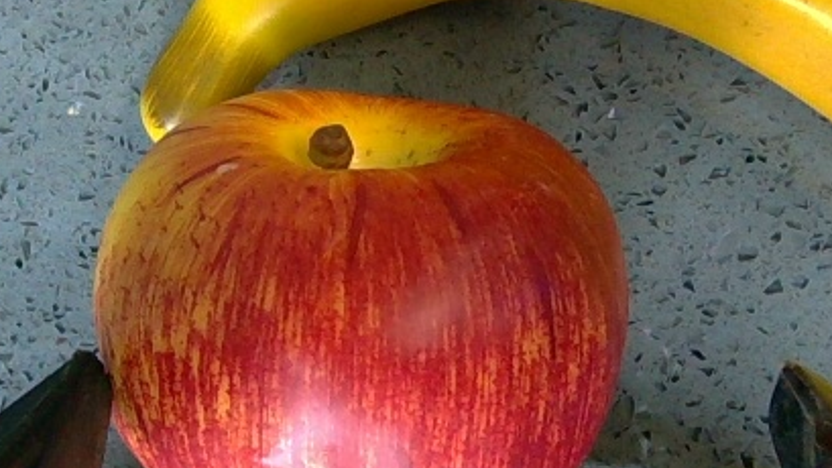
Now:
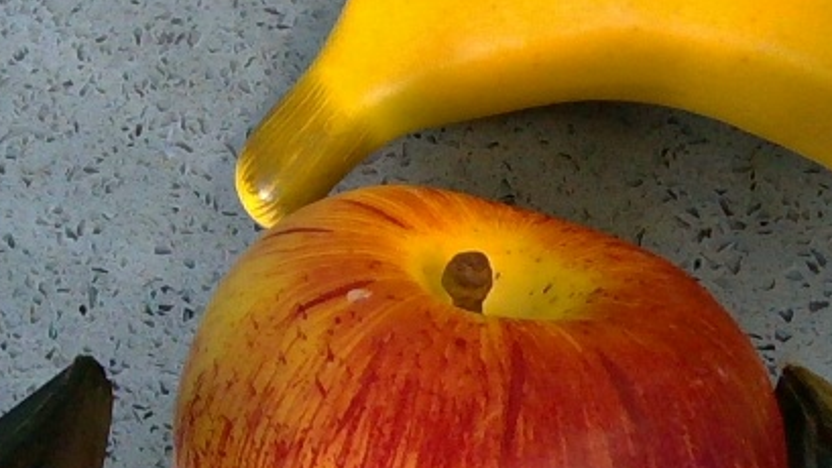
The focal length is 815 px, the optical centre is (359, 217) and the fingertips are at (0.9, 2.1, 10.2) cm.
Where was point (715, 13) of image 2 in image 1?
out of view
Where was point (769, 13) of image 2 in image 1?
out of view
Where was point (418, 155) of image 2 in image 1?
[313, 72]
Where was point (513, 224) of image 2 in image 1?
[381, 108]
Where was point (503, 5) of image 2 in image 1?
out of view
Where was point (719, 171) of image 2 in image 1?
[588, 49]
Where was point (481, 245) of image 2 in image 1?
[346, 123]
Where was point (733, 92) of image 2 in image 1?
out of view
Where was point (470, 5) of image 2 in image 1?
out of view
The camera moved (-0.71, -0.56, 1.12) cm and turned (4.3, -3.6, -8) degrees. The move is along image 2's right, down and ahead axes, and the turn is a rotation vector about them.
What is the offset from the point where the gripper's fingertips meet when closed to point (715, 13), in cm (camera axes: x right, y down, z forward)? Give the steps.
Same point in image 1: out of view, so can't triangulate
Depth by eye: about 11.9 cm
Right of the camera = (x - centre x) * depth / focal length = (715 - 359) * 11.9 / 815 = 5.2 cm
Down from the camera = (y - centre y) * depth / focal length = (13 - 217) * 11.9 / 815 = -3.0 cm
From the fingertips = (right, down, depth) - fingertips = (5.2, -3.0, 11.9) - (0.9, 2.1, 10.2) = (4.3, -5.1, 1.7) cm
Between the fingers? no
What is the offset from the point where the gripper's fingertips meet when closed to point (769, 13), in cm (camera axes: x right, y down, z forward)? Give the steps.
Same point in image 1: out of view, so can't triangulate
Depth by eye: about 11.7 cm
Right of the camera = (x - centre x) * depth / focal length = (769 - 359) * 11.7 / 815 = 5.9 cm
Down from the camera = (y - centre y) * depth / focal length = (13 - 217) * 11.7 / 815 = -2.9 cm
From the fingertips = (right, down, depth) - fingertips = (5.9, -2.9, 11.7) - (0.9, 2.1, 10.2) = (5.0, -5.0, 1.5) cm
Between the fingers? no
